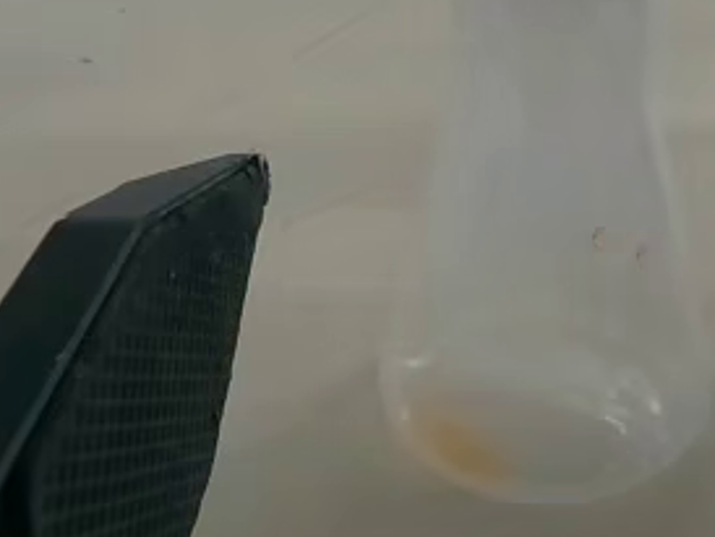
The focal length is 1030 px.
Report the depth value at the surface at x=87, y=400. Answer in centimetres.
The surface at x=87, y=400 sits 6.9 cm from the camera.

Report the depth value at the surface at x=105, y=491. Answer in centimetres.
Along the camera's viewing axis, the surface at x=105, y=491 is 7.2 cm out.

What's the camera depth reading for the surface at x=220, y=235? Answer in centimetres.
The surface at x=220, y=235 lies at roughly 9.4 cm from the camera.

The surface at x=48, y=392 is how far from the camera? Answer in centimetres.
Seen from the camera, the surface at x=48, y=392 lies at a depth of 6.6 cm.

